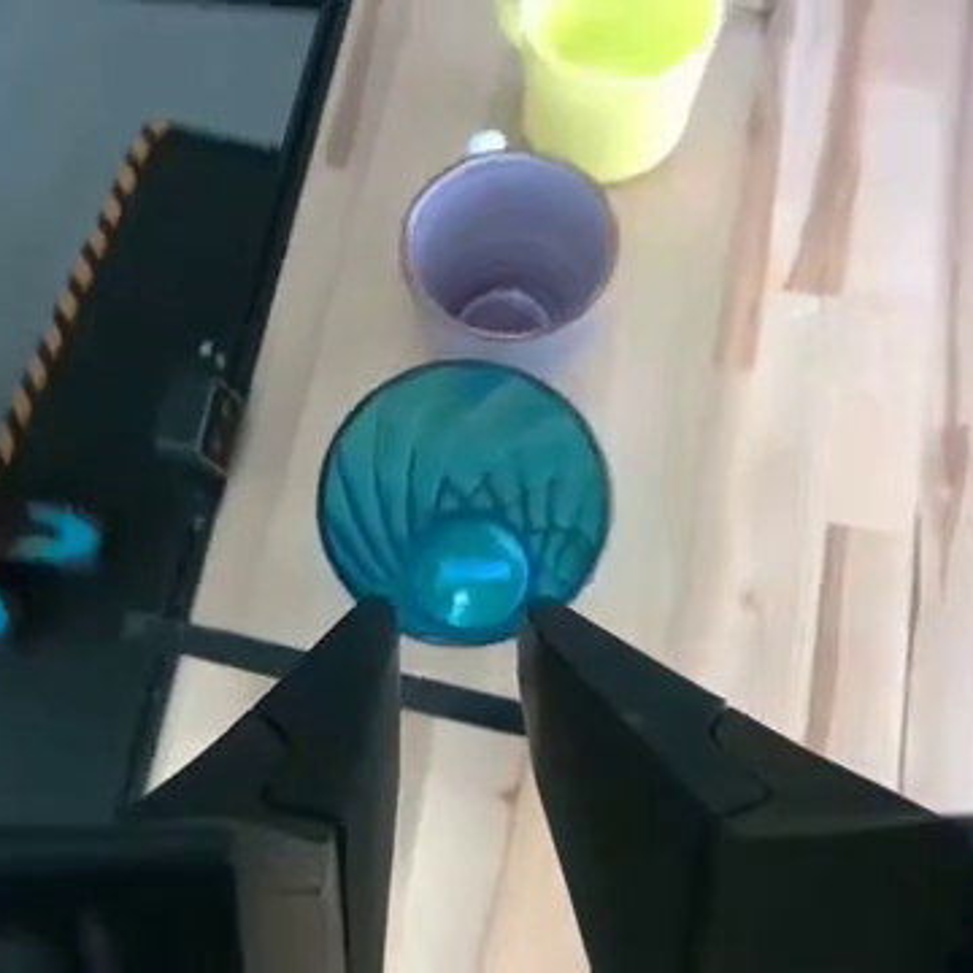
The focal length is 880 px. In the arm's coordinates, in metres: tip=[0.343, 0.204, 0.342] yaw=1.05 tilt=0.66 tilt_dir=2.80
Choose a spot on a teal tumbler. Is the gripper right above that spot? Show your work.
Teal tumbler: pixel (463, 501)
Going straight down, the gripper lands at: (513, 713)
Gap right in the picture ≈ -0.012 m
Gap up in the picture ≈ 0.061 m
Picture right, in the arm's axes = (cos(yaw), sin(yaw)) = (cos(1.05), sin(1.05)) = (0.498, 0.867)
Picture up, in the arm's axes = (-sin(yaw), cos(yaw)) = (-0.867, 0.498)
Move = gap right × picture right + gap up × picture up = -0.012 × (0.498, 0.867) + 0.061 × (-0.867, 0.498) = (-0.059, 0.020) m
New position = tip + move = (0.343, 0.204) + (-0.059, 0.020) = (0.284, 0.224) m
Length of the move = √((-0.059)² + 0.020²) = 0.062 m
Lined up (within 0.02 m)? 0.062 ≥ 0.02, so no
